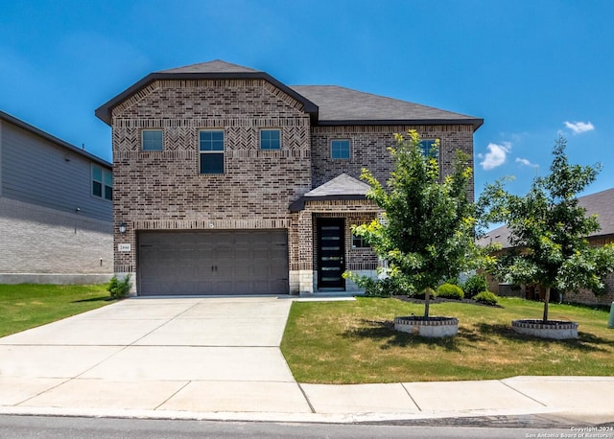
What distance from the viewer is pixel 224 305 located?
15.2 meters

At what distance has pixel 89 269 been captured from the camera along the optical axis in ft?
82.6

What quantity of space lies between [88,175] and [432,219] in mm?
21123

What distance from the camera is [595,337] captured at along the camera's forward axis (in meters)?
11.0

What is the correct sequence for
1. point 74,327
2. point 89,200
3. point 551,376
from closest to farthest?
1. point 551,376
2. point 74,327
3. point 89,200

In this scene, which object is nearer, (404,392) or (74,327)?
(404,392)

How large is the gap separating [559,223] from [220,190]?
1111 cm

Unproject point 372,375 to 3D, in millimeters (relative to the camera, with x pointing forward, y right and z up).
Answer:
(7789, 1019, -2418)

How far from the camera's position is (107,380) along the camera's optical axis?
25.1 feet

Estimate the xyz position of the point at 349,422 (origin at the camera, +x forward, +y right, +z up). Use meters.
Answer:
(5.89, 0.50, -2.38)

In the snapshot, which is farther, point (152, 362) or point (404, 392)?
point (152, 362)

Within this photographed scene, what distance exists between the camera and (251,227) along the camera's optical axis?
17875 millimetres

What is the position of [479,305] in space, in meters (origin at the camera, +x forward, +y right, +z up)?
(15.53, 5.33, -2.66)

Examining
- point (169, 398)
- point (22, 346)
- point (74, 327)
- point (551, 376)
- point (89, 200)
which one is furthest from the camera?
point (89, 200)

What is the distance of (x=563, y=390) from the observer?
707cm

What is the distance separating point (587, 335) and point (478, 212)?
3.70m

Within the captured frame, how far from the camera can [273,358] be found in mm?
8938

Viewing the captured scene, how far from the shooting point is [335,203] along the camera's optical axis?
1695 centimetres

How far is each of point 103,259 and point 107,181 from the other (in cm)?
467

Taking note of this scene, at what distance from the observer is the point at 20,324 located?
1224 centimetres

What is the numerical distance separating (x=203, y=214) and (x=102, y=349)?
28.2 ft

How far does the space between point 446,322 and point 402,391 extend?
13.0 ft
